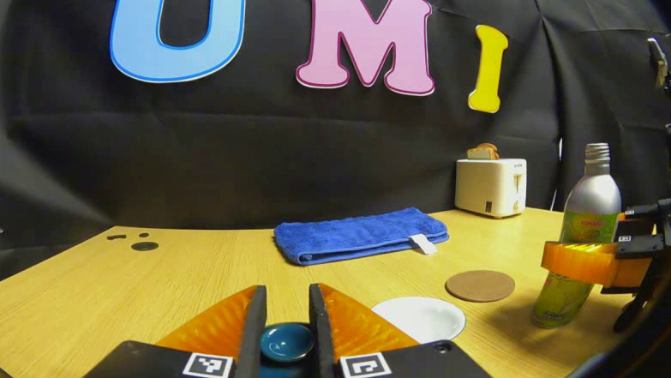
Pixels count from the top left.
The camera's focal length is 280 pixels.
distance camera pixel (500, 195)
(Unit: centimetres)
64.3 centimetres
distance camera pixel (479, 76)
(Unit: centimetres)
68.5 centimetres
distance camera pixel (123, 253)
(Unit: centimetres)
37.7 centimetres
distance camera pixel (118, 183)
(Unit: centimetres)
45.7 centimetres
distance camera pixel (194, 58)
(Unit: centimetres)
41.7 centimetres
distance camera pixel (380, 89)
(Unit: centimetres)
59.8 centimetres
